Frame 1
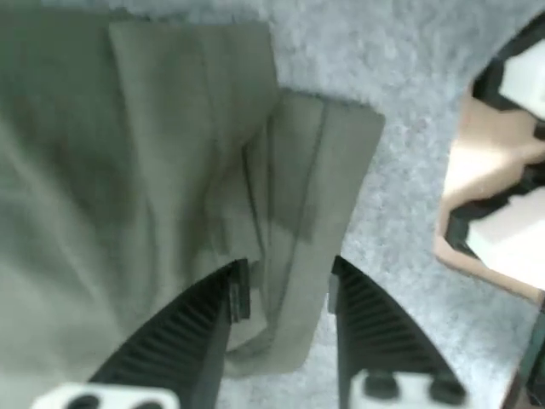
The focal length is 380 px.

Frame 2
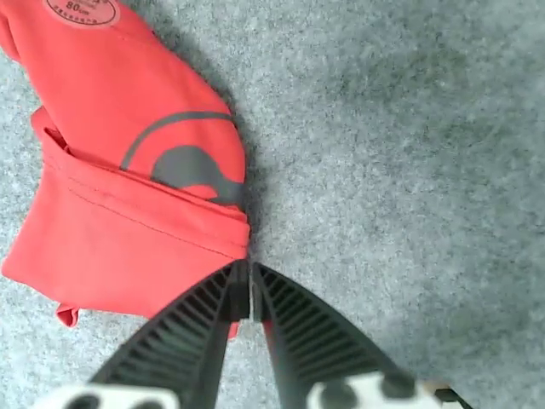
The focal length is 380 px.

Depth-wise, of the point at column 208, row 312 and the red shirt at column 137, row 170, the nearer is the point at column 208, row 312.
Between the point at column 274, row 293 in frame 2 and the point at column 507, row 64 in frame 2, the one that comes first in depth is the point at column 274, row 293 in frame 2.
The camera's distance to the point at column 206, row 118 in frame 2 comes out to 204 millimetres.
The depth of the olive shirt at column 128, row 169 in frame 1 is 124 millimetres.
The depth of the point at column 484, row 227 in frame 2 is 226 millimetres.
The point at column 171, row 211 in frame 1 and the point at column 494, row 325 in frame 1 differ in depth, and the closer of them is the point at column 171, row 211 in frame 1.
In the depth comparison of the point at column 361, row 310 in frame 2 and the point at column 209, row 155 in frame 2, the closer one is the point at column 209, row 155 in frame 2.
